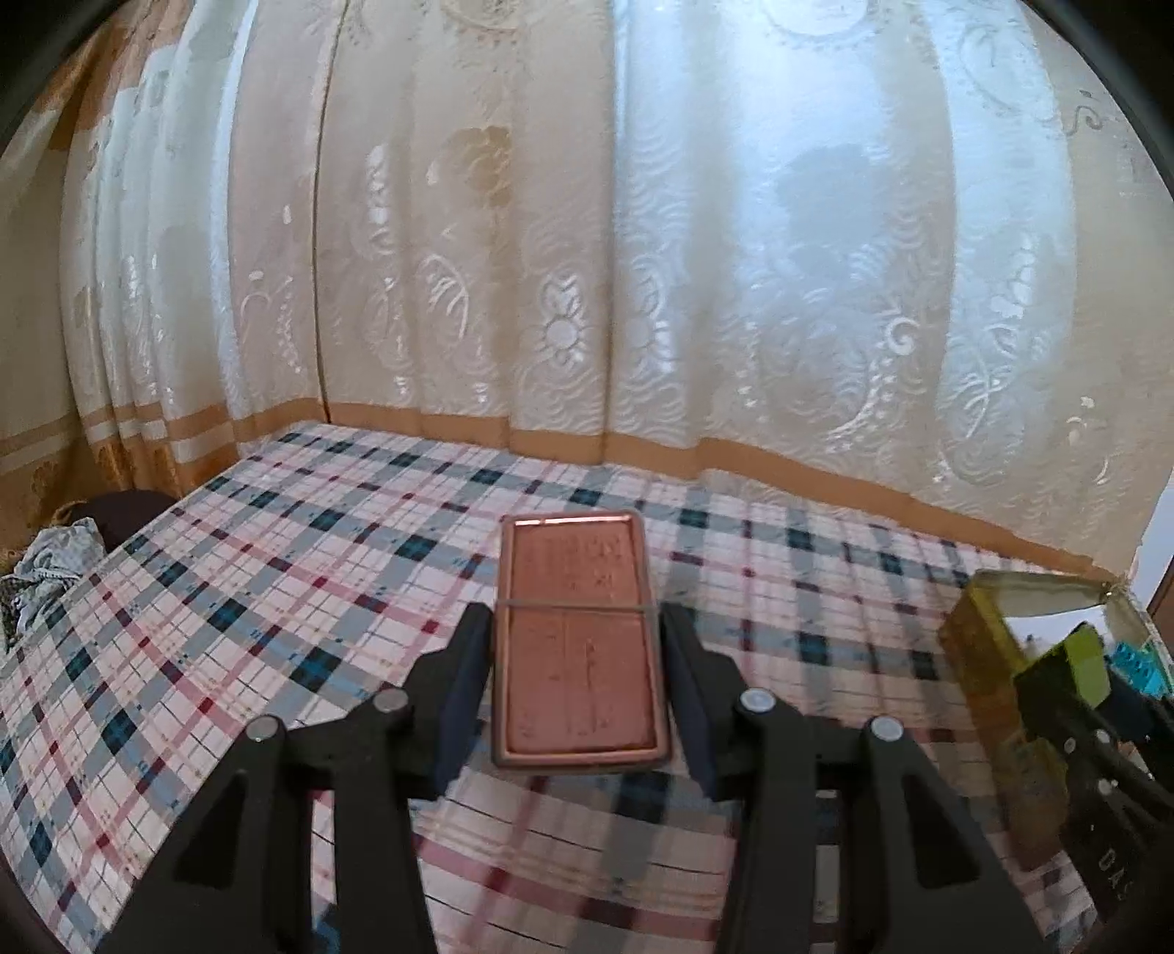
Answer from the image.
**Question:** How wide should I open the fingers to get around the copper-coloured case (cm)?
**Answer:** Approx. 4.0 cm.

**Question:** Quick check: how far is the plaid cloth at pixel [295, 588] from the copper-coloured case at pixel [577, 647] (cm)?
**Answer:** Approx. 21.4 cm.

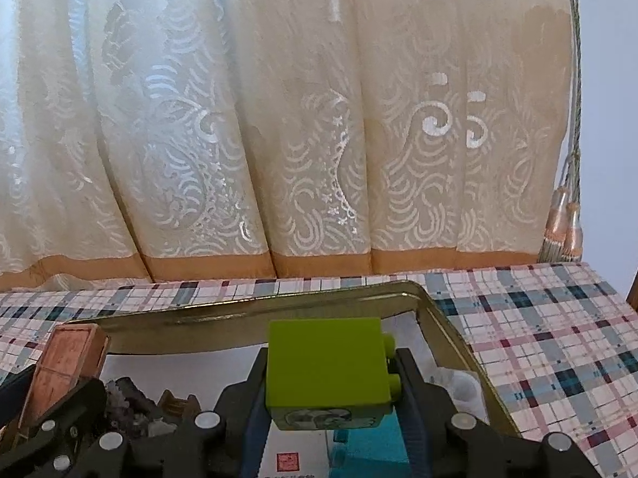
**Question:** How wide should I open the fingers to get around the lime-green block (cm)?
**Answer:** Approx. 3.8 cm.

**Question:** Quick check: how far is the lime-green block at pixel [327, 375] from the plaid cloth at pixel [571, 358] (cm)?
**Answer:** Approx. 23.6 cm.

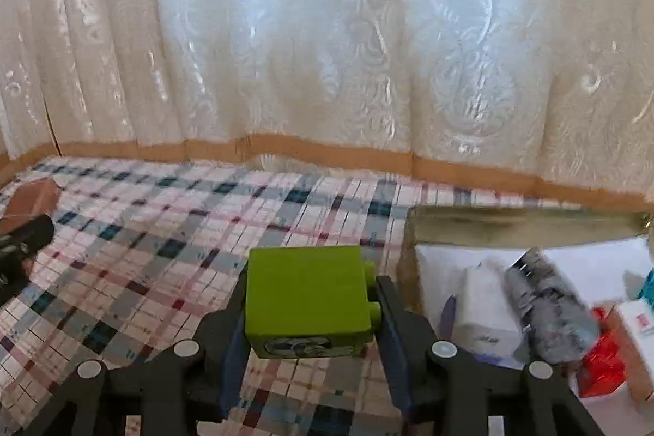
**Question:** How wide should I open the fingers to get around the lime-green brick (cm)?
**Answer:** Approx. 3.7 cm.

